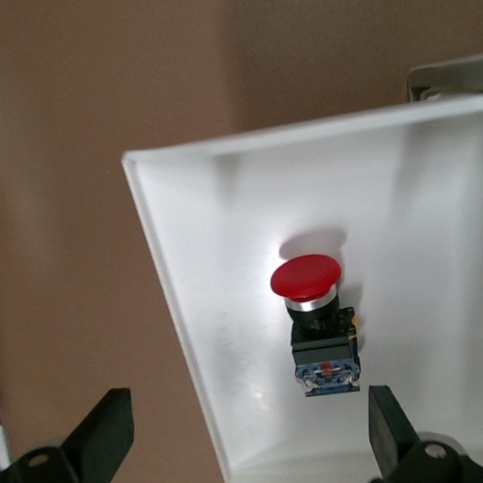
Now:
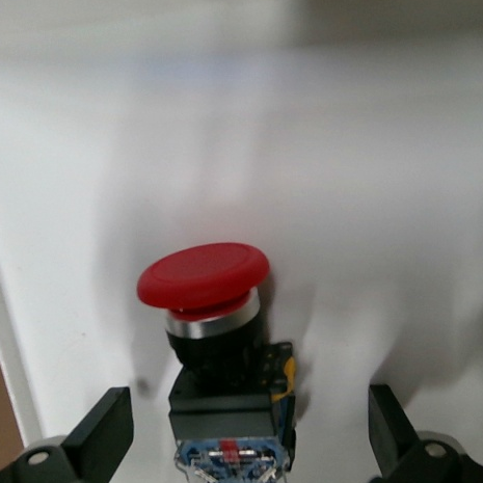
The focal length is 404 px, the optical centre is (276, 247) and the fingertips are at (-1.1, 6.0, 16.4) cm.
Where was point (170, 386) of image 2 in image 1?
[290, 335]
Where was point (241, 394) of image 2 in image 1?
[331, 338]
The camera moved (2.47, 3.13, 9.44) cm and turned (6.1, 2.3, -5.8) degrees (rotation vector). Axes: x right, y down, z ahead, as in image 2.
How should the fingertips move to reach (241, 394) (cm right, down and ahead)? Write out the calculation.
Match in image 1: (331, 338)
Lens distortion: small
Corrected for the turn = (331, 338) rotated by (-6.1, -2.3, 5.8) degrees = (304, 388)
Parallax in x = 304 - 241 = 63 px
Pixels from centre = 304 - 276 = 28 px
Depth = (focal length * move right - pixels from centre * move ahead) / parallax = (404 * 2.47 - 28 * 9.44) / 63 = (997.88 - 264.32) / 63 = 733.56 / 63 = 11.6 cm
Right of the camera = (x - centre x) * depth / focal length = (241 - 276) * 11.6 / 404 = -1.0 cm
Down from the camera = (y - centre y) * depth / focal length = (394 - 247) * 11.6 / 404 = 4.2 cm
Offset = (right, down, depth) - fingertips = (-1.0, 4.2, 11.6) - (-1.1, 6.0, 16.4) = (0.1, -1.8, -4.8) cm
Is that point where the fingertips would close? no
